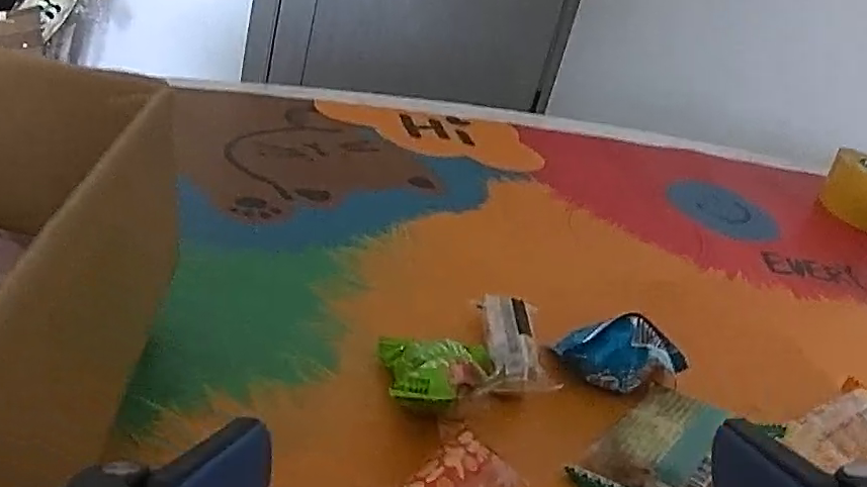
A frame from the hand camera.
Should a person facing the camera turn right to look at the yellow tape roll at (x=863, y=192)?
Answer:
no
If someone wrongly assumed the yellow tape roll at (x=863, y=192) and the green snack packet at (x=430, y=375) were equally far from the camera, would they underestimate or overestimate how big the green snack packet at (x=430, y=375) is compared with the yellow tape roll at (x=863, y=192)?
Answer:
overestimate
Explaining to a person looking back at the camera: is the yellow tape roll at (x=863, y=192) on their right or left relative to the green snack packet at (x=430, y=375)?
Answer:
left
